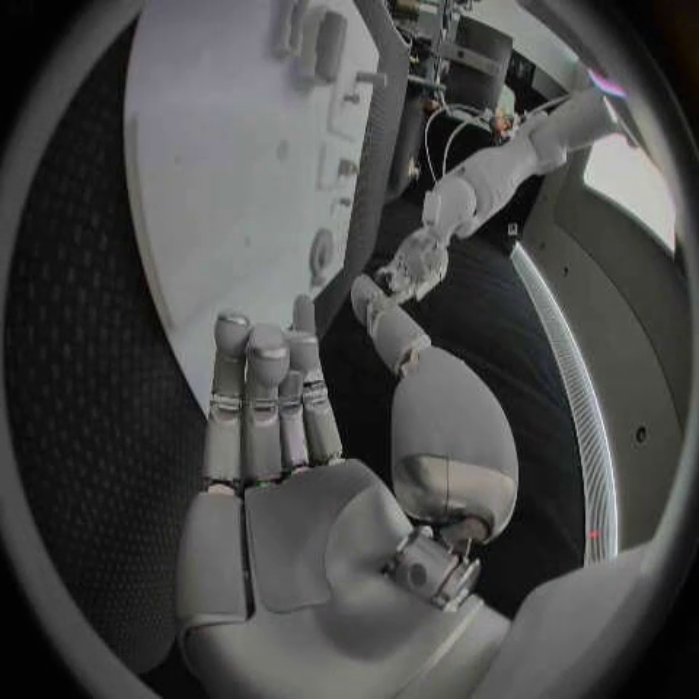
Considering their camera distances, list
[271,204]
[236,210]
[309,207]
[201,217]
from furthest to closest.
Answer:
[309,207] → [271,204] → [236,210] → [201,217]

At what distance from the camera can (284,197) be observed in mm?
176

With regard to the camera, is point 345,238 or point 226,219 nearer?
point 226,219

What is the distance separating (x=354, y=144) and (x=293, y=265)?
0.211 m

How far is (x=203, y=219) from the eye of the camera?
10.1 cm

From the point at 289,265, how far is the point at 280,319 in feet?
0.196

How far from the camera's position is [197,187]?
8.7 centimetres

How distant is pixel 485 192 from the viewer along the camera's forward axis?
30.4cm

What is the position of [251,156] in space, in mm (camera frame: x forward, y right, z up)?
(115, -74, 122)

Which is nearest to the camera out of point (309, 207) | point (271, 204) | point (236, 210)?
point (236, 210)

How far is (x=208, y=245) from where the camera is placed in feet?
0.375

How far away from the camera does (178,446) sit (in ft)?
0.461

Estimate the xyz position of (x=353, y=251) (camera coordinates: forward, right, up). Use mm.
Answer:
(494, 22, 208)

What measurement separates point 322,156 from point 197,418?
0.286 meters

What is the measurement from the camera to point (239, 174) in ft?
0.372

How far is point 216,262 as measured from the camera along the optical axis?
12.6cm

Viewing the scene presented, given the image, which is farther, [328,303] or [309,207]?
[328,303]

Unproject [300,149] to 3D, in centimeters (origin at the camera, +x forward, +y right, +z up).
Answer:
(16.4, -4.7, 17.1)

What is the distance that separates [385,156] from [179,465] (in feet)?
2.235

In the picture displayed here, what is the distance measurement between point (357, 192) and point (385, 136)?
7.72 inches

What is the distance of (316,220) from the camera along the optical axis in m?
0.256

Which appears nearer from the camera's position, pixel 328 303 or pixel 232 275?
pixel 232 275

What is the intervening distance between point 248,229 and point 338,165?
0.189m
